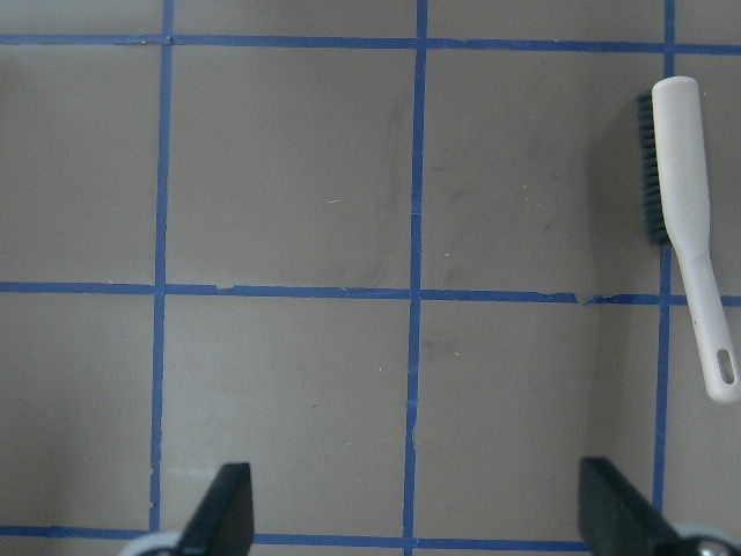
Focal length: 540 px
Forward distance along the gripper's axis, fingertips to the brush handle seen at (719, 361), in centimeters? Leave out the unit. 26.8
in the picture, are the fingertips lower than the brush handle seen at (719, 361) yes
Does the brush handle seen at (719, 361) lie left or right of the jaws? right
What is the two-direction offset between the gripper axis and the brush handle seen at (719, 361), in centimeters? 26.2 to the right and 3.6 down
